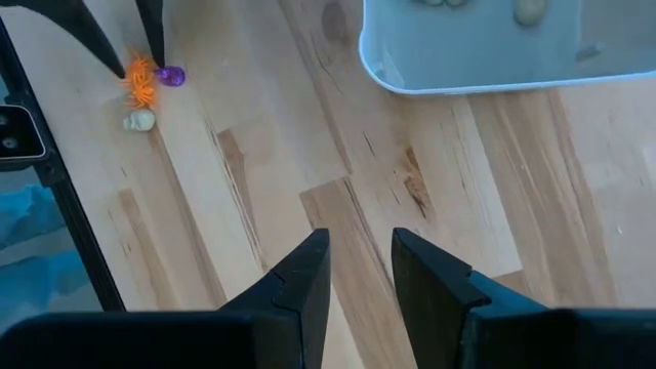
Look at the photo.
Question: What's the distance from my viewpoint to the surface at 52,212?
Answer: 29.6 cm.

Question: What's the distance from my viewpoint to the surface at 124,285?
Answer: 28.4 cm.

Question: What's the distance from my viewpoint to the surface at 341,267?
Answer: 25.0 cm.

